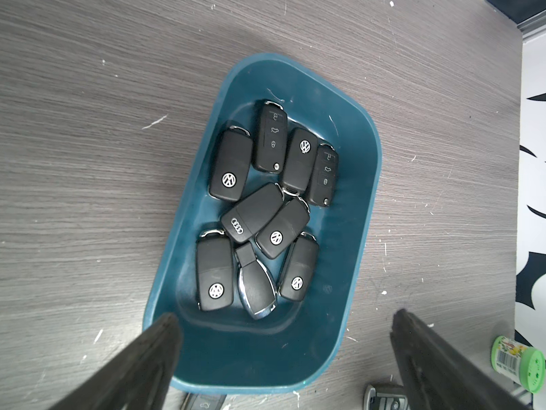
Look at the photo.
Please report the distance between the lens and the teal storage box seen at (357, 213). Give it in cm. That's 23.1 centimetres.
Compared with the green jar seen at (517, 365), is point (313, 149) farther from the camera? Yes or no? no
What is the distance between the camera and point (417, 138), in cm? Point (417, 138) sits about 34.8 centimetres away.
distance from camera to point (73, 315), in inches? 7.5 inches or so.
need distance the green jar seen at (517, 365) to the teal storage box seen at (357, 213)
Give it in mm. Roughly 468 millimetres.
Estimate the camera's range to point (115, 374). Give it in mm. It's 68 millimetres away.
